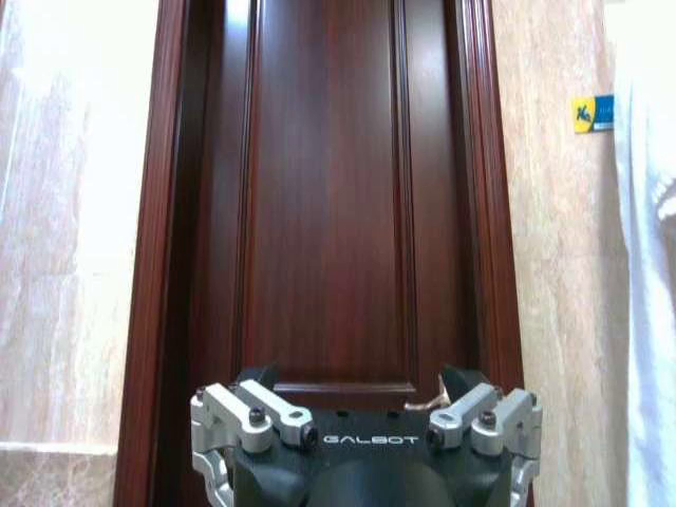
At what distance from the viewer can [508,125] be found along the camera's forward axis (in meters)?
0.775

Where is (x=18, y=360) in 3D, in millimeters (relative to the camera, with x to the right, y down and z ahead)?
(-746, 182, 790)

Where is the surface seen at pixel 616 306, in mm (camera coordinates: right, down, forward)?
(539, 75, 668)

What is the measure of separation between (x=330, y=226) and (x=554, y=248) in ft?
1.618

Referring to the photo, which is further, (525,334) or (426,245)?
(426,245)

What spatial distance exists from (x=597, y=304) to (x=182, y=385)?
901 millimetres

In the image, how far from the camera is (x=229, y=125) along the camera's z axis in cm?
92.2

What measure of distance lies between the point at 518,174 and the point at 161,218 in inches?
31.86

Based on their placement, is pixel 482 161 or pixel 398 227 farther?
pixel 398 227

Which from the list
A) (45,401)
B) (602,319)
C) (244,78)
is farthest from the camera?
(244,78)

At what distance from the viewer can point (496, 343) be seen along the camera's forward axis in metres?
0.673

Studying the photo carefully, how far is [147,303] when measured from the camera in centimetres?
75.7

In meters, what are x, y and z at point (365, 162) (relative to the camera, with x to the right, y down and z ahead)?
(0.061, -0.178, 0.868)

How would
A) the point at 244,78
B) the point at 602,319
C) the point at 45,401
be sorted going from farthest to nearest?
1. the point at 244,78
2. the point at 45,401
3. the point at 602,319

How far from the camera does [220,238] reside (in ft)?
2.863

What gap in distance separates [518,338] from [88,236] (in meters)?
0.992

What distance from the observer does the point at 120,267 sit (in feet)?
2.660

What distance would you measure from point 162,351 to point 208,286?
0.512 feet

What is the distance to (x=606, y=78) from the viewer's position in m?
0.761

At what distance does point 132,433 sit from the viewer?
2.318 feet

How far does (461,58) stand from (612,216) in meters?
0.419

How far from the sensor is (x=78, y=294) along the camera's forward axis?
0.809m
